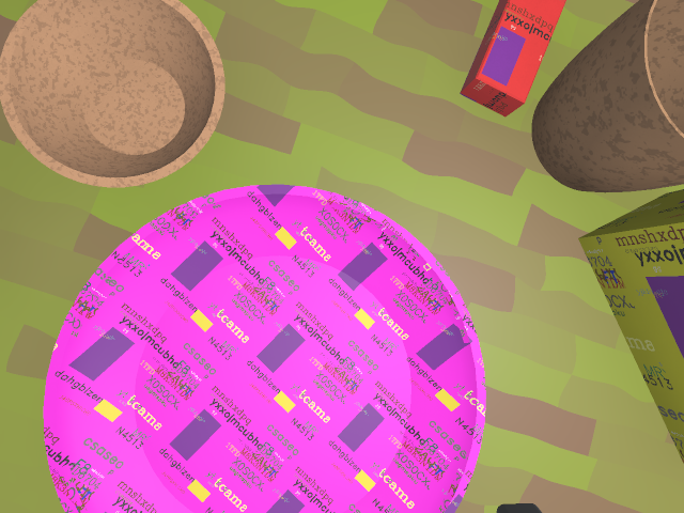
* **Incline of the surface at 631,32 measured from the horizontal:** 90 deg
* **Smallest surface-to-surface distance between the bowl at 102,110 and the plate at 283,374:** 0.014 m
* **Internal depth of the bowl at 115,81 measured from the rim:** 0.028 m
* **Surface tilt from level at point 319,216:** 33 deg
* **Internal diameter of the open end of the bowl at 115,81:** 0.079 m
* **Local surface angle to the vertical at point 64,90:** 34 deg
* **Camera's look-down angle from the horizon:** 81 deg
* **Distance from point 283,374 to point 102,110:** 0.147 m
